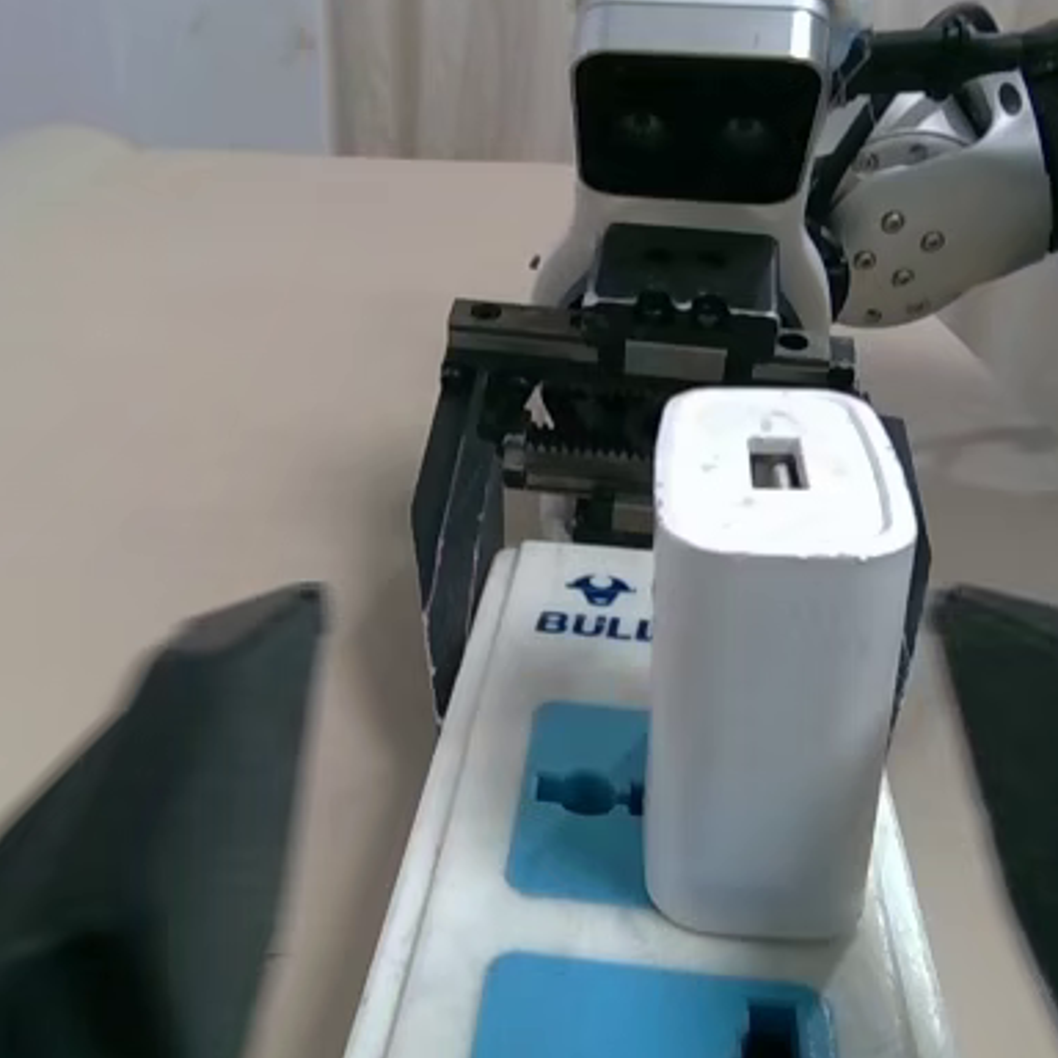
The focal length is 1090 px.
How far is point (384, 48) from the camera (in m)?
1.095
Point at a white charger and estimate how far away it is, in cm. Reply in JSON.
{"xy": [783, 673], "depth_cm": 10.1}
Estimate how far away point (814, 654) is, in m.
0.100
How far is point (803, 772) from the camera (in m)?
0.105
